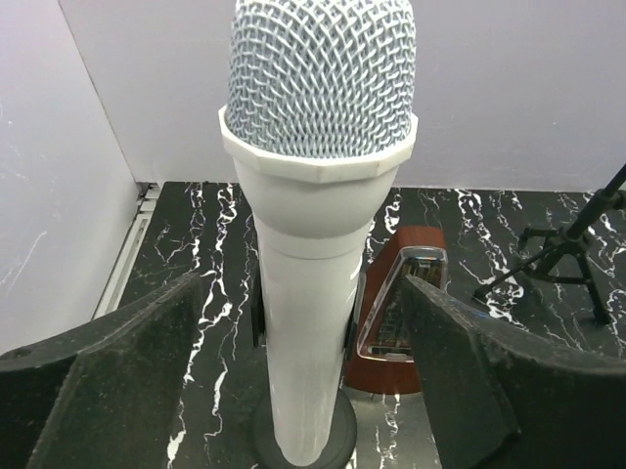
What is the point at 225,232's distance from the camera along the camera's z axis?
0.579 metres

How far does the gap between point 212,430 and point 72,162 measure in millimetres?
363

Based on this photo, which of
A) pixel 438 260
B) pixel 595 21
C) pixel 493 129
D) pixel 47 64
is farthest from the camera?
pixel 493 129

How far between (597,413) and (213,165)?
24.54 inches

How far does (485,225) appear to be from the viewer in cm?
59.6

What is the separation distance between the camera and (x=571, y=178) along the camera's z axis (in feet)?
2.090

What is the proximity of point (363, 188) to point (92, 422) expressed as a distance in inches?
2.92

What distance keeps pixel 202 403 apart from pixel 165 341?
1.127 ft

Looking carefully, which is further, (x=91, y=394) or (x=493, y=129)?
(x=493, y=129)

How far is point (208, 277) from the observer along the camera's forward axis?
52.4cm

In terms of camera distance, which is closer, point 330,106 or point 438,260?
point 330,106

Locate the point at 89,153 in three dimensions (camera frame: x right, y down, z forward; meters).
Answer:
(-0.293, -0.113, 0.514)

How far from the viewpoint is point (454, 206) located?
622 mm

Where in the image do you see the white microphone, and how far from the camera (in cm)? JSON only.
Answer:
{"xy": [315, 245], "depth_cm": 10.1}

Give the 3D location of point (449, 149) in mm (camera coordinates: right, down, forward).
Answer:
(226, -138, 600)

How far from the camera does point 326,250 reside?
4.08 inches

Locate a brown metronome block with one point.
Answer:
[401,323]

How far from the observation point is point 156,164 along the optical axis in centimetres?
62.9

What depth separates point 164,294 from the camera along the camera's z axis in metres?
0.117

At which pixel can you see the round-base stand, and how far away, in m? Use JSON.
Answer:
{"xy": [344, 430], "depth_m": 0.386}
